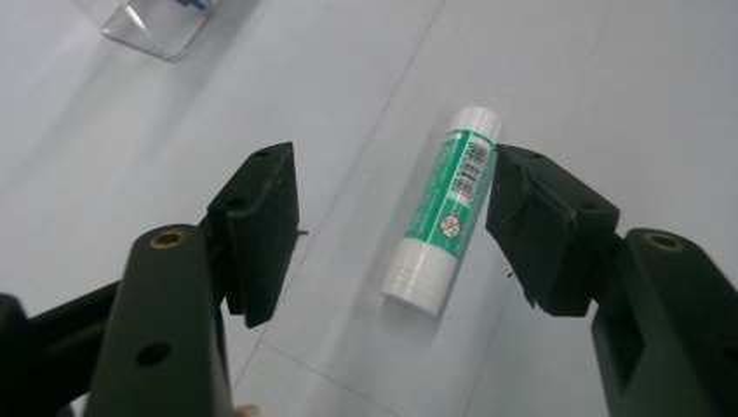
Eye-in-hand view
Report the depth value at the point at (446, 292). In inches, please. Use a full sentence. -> Looking through the camera, the point at (446, 292) is about 6.7 in away.
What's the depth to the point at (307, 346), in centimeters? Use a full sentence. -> The point at (307, 346) is at a depth of 16.7 cm.
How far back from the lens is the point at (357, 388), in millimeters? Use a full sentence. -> The point at (357, 388) is at a depth of 161 mm.
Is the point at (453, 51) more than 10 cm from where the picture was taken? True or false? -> true
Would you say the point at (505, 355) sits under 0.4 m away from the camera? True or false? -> true
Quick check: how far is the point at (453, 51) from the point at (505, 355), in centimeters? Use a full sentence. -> The point at (453, 51) and the point at (505, 355) sit about 16.2 cm from each other.
